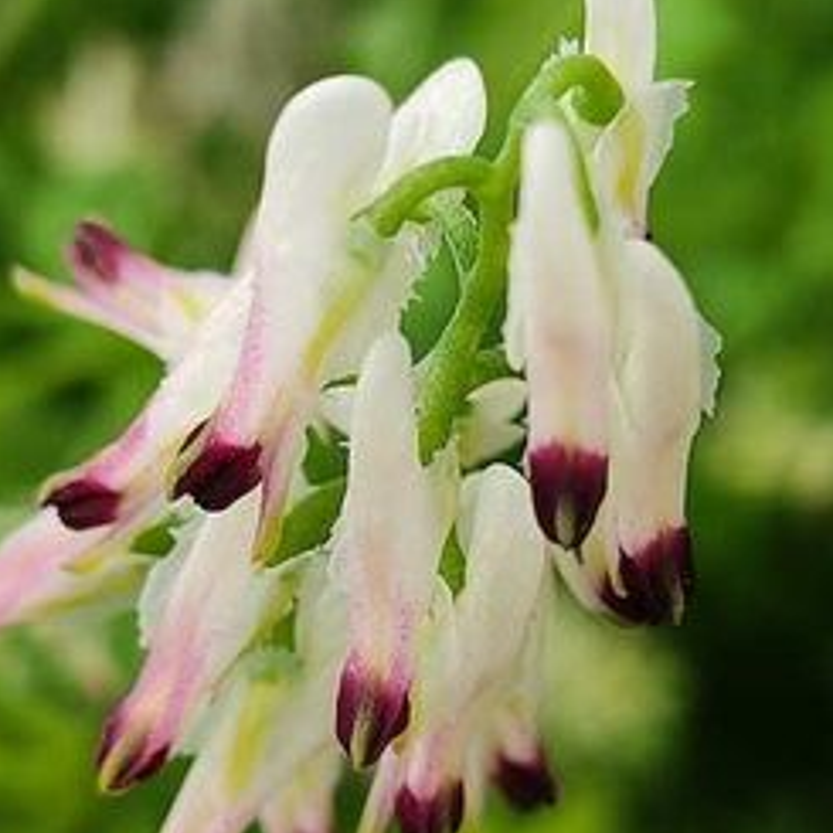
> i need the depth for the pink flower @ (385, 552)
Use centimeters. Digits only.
10.2
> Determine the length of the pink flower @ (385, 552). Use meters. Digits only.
0.012
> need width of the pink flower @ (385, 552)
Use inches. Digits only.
0.1
